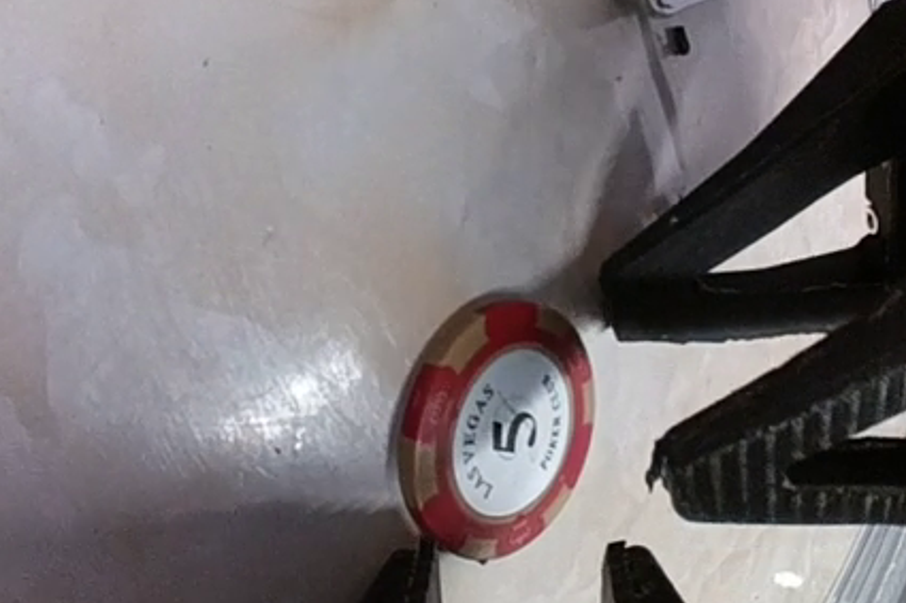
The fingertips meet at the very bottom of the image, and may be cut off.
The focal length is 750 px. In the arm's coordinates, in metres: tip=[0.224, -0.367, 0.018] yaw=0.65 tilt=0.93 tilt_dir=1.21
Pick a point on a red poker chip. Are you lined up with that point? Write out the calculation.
Red poker chip: at (495, 433)
Going straight down, the gripper lands at: (467, 558)
Error right in the image ≈ 0.006 m
Error up in the image ≈ 0.018 m
Image right, in the arm's axes = (cos(yaw), sin(yaw)) = (cos(0.65), sin(0.65)) = (0.796, 0.605)
Image up, in the arm's axes = (-sin(yaw), cos(yaw)) = (-0.605, 0.796)
Move = error right × image right + error up × image up = 0.006 × (0.796, 0.605) + 0.018 × (-0.605, 0.796) = (-0.006, 0.018) m
Goal = tip + move = (0.224, -0.367) + (-0.006, 0.018) = (0.218, -0.349) m
Distance to move = √((-0.006)² + 0.018²) = 0.019 m
Lined up (within 0.02 m)? 0.019 < 0.02, so yes
